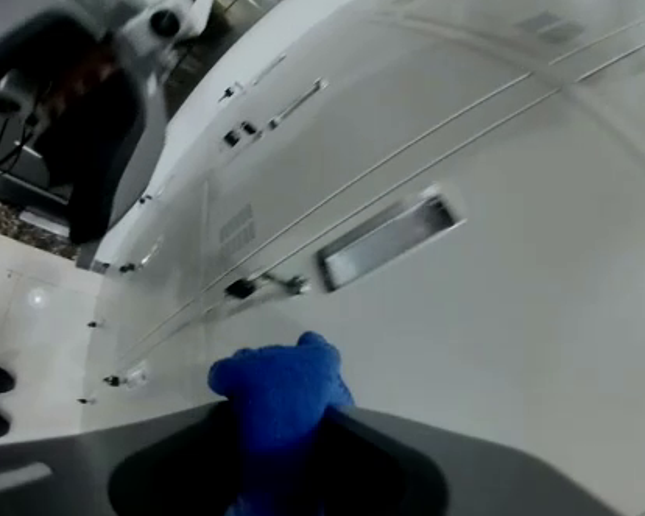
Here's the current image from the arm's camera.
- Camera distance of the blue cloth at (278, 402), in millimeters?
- Approximately 72 millimeters.
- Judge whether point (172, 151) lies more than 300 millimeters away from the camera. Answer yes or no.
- yes
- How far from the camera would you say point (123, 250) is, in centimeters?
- That's 69.2 centimeters.
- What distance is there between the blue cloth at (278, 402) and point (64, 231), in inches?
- About 57.5 inches, straight-line.
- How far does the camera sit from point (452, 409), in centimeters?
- Close to 10.8 centimeters.
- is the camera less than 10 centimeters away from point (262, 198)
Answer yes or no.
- no
